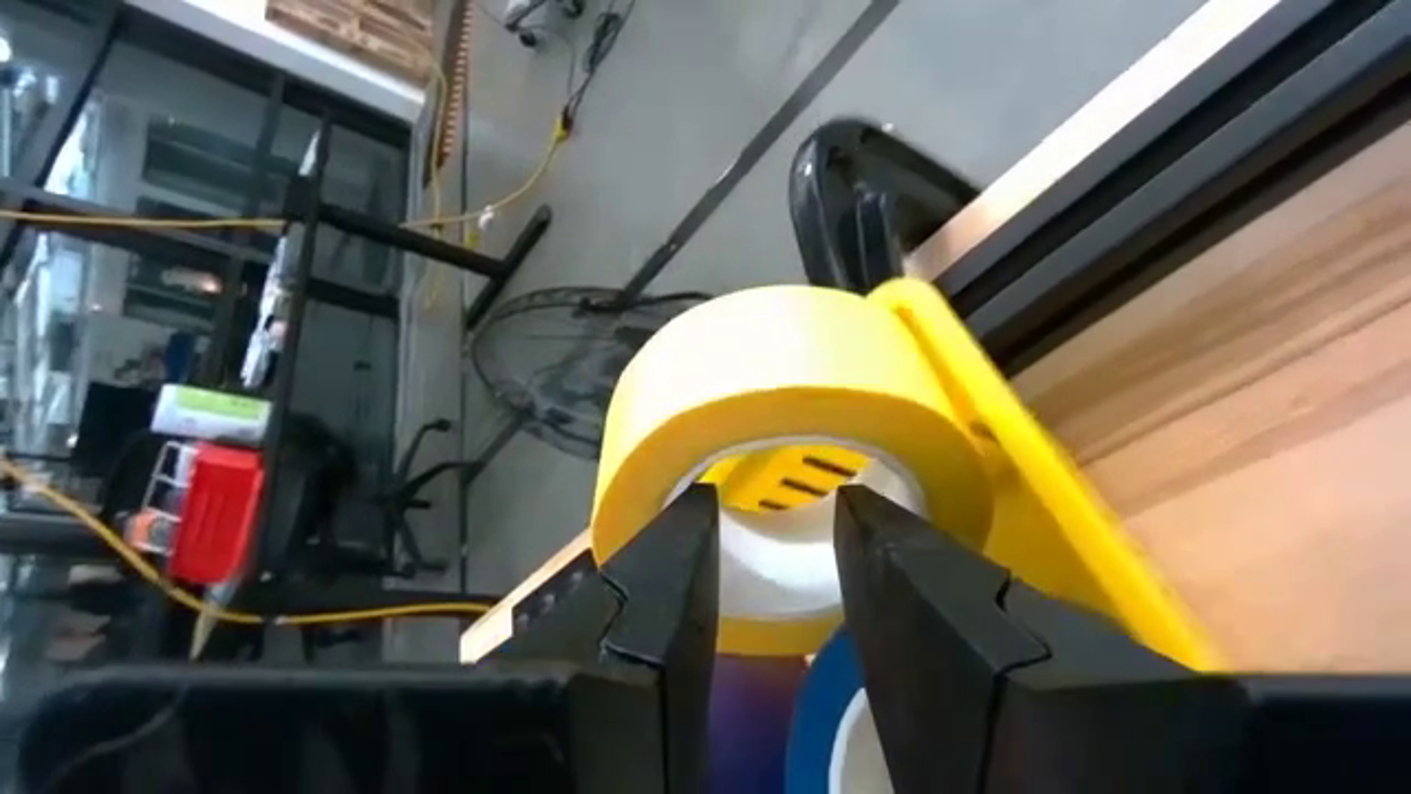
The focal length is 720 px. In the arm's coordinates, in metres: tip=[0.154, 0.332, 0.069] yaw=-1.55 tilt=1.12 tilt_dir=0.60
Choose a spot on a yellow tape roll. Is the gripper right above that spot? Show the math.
Yellow tape roll: at (772, 409)
Spot straight below the gripper: (776, 526)
Offset right in the image ~ 0.015 m
Offset up in the image ~ 0.009 m
Image right, in the arm's axes = (cos(yaw), sin(yaw)) = (cos(-1.55), sin(-1.55)) = (0.021, -1.000)
Image up, in the arm's axes = (-sin(yaw), cos(yaw)) = (1.000, 0.021)
Move = offset right * image right + offset up * image up = 0.015 * (0.021, -1.000) + 0.009 * (1.000, 0.021) = (0.009, -0.015) m
Target = tip + move = (0.154, 0.332) + (0.009, -0.015) = (0.163, 0.317) m
Length of the move = sqrt(0.009**2 + (-0.015)**2) = 0.017 m
Lined up (within 0.02 m)? 0.017 < 0.02, so yes
